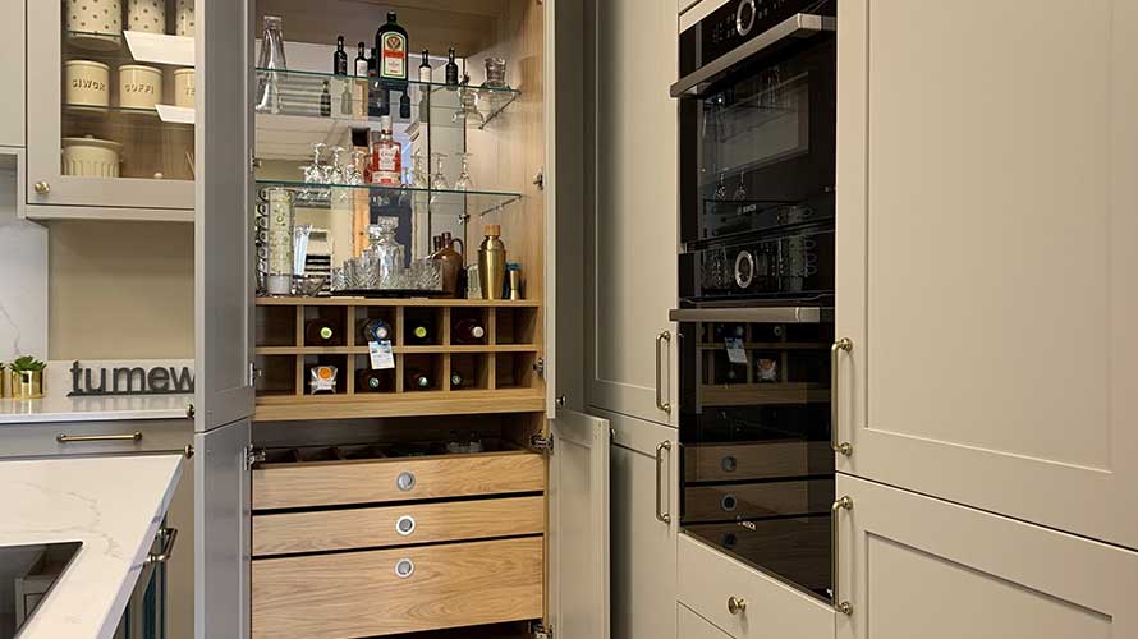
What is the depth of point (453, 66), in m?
2.64
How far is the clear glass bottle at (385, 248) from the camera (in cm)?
246.3
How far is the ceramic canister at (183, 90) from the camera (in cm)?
240.0
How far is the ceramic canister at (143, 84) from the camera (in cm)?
237.1
